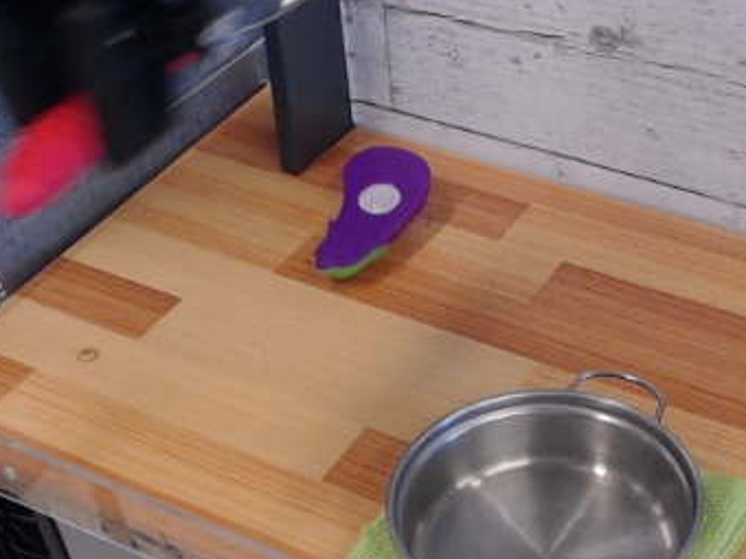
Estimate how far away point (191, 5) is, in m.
0.337
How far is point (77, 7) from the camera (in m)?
0.341
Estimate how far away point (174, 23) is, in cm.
34.2
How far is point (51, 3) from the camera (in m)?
0.356
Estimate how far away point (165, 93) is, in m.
0.380
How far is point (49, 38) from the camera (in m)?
0.378
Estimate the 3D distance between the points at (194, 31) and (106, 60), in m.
0.026
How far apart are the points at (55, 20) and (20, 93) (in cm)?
2.6
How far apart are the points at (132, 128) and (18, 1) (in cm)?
4.5
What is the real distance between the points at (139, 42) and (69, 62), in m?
0.049
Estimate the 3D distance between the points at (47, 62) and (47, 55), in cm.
0.2
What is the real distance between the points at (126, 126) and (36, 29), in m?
0.041
